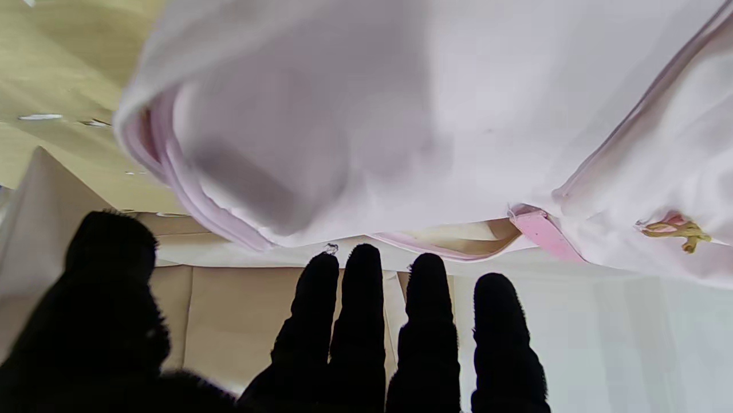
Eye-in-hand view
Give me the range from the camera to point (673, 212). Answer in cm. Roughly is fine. 21
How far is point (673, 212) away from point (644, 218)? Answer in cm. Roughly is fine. 2
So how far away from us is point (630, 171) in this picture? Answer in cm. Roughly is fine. 17
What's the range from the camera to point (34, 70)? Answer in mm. 241
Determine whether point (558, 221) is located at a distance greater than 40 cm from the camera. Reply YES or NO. NO
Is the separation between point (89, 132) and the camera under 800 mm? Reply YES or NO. YES
